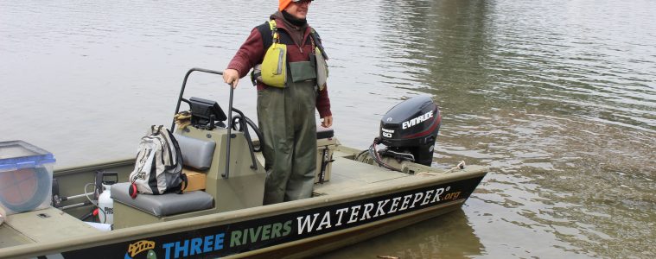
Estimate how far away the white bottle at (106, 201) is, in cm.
612.1
